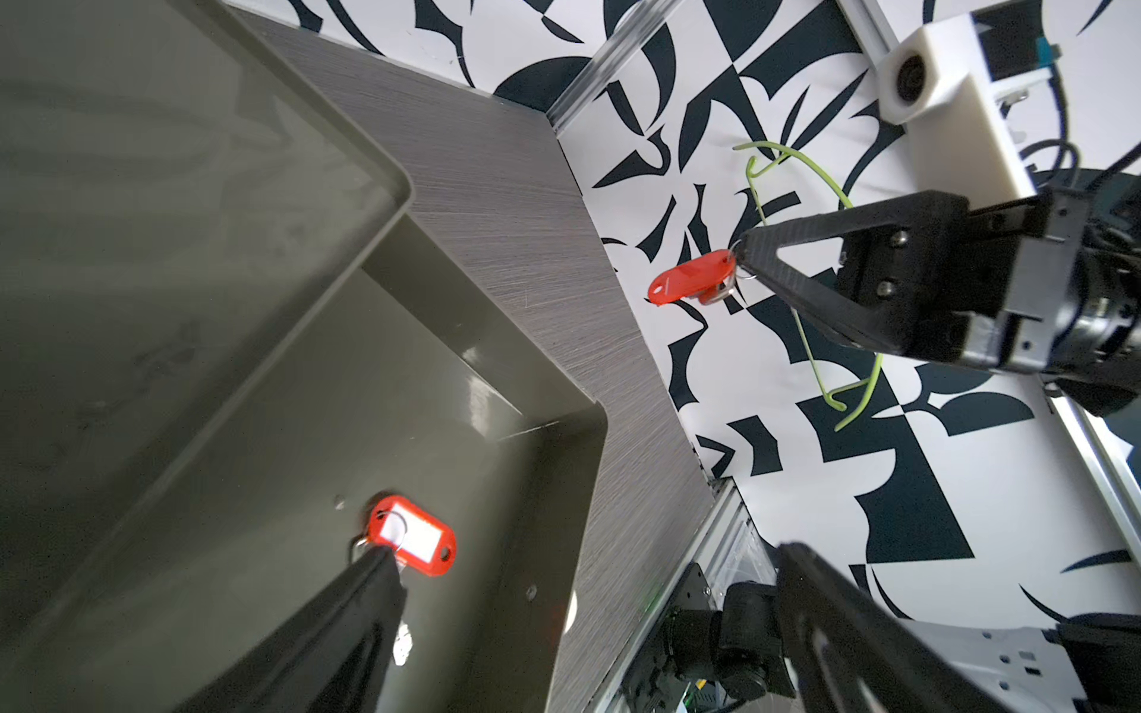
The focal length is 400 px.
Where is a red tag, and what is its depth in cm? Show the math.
Position in the image: (402, 528)
Edges: (372, 510), (453, 562)
Size in the image = sqrt((453 - 372)**2 + (562 - 510)**2) = 96 px
True size ~ 4.8 cm
Depth = focal length * true size / size in the image = 400 * 4.8 / 96 = 20.0 cm
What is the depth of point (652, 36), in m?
0.68
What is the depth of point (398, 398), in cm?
20.7
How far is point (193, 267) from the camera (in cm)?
11.6
